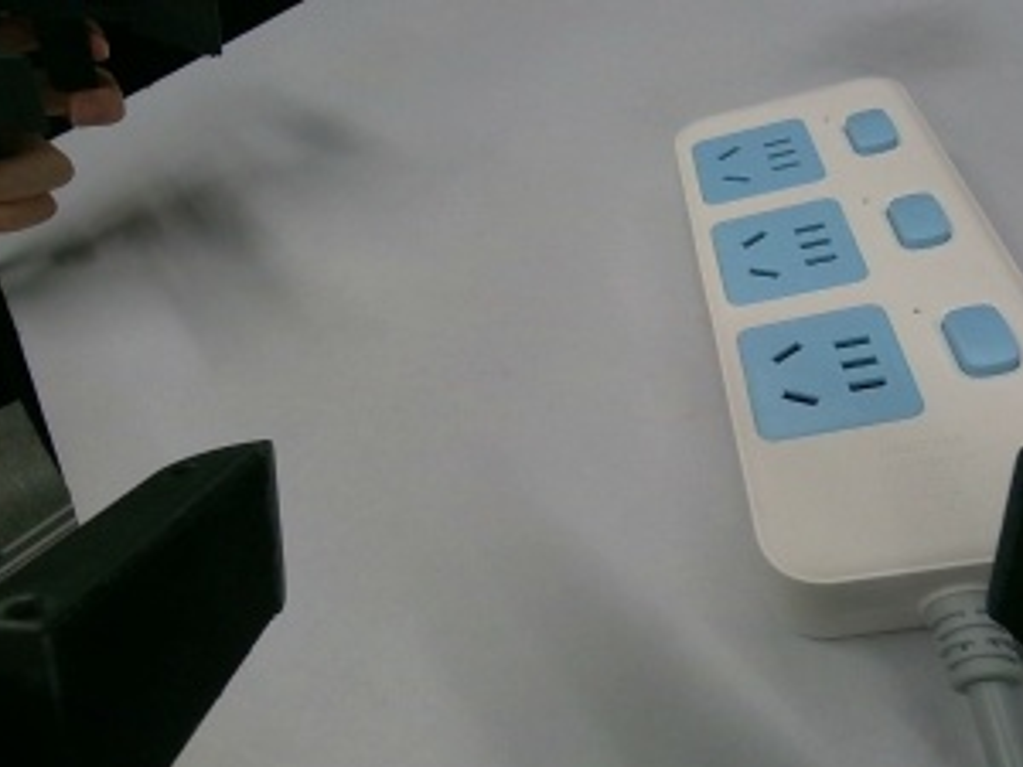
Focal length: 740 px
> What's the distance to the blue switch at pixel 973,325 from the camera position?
160 millimetres or so.
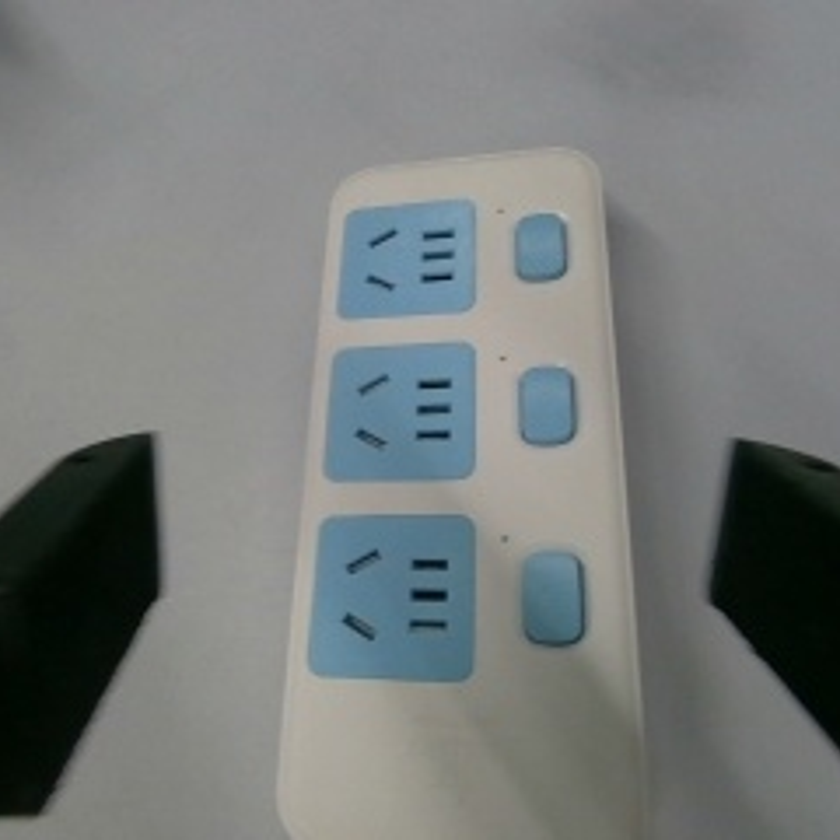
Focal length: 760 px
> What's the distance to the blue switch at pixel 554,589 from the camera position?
151 millimetres or so.
